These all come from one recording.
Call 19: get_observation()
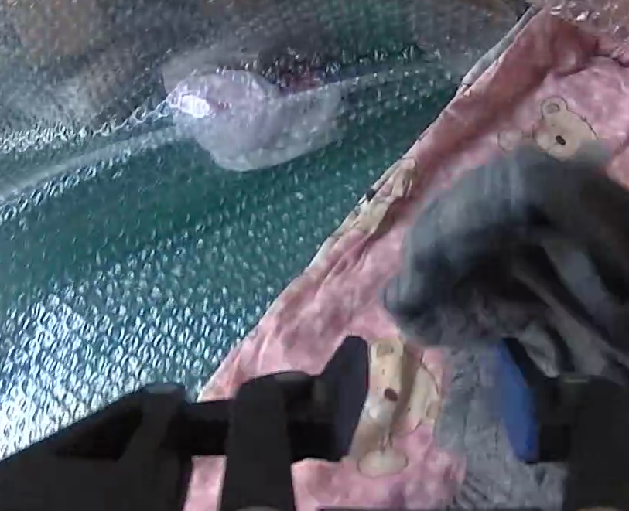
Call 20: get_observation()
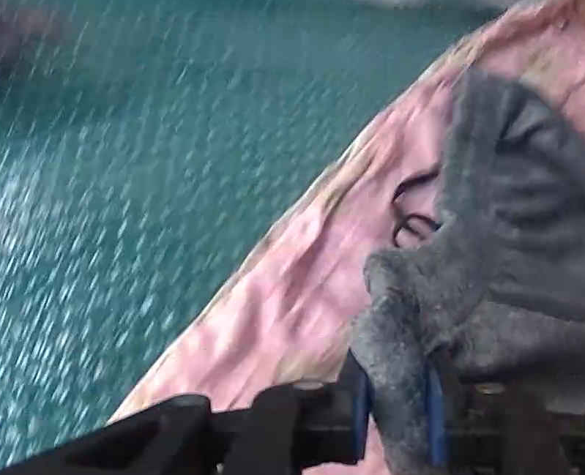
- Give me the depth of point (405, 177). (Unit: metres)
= 0.332
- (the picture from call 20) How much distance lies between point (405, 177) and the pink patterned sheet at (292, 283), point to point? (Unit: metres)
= 0.112
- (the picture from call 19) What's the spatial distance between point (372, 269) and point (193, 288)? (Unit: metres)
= 0.089
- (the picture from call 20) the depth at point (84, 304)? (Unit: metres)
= 0.238
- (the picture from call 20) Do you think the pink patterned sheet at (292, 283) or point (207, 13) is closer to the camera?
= pink patterned sheet at (292, 283)
